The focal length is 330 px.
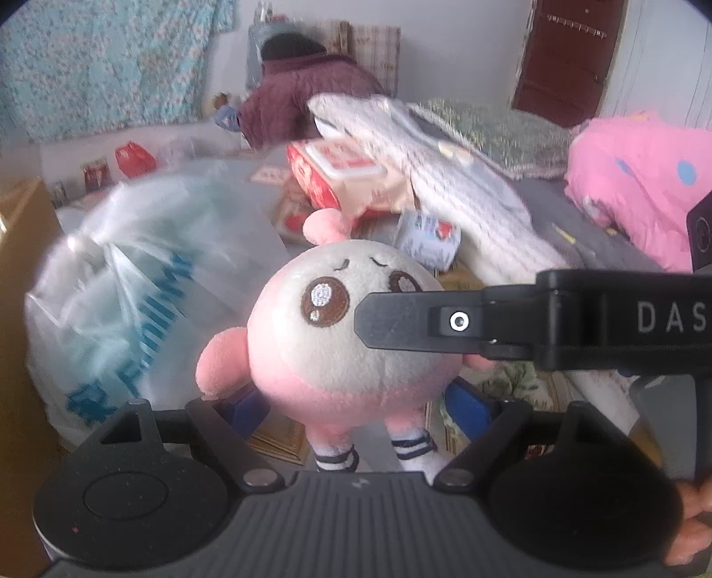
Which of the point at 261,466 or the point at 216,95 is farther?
the point at 216,95

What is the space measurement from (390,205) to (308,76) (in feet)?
3.022

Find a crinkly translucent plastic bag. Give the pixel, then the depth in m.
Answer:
(133,284), 0.156 m

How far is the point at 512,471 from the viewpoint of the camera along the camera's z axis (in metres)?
0.058

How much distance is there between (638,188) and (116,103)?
1.953 m

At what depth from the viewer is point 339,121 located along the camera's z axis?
1.544ft

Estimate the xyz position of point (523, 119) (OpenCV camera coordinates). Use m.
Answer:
(0.392, -0.446, 0.653)

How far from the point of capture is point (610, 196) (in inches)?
16.35

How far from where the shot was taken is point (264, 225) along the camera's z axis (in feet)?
0.824

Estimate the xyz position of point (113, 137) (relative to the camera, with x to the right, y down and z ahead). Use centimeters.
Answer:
(-124.5, -82.6, 115.9)

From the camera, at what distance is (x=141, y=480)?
0.050m

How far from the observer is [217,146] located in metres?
1.544

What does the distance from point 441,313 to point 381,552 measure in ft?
0.193

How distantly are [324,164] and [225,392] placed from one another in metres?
0.340

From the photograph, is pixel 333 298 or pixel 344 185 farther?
pixel 344 185

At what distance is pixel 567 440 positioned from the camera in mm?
66

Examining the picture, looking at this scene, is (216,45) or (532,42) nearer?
(216,45)

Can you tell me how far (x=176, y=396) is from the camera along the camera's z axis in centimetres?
15.2
